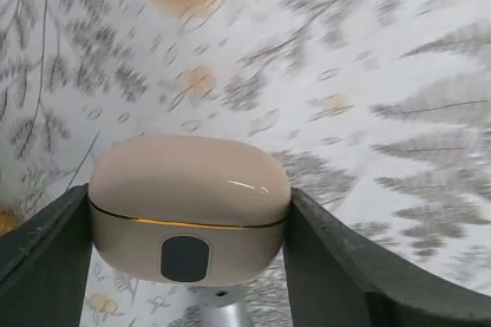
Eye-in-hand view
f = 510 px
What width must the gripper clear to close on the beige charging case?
4.9cm

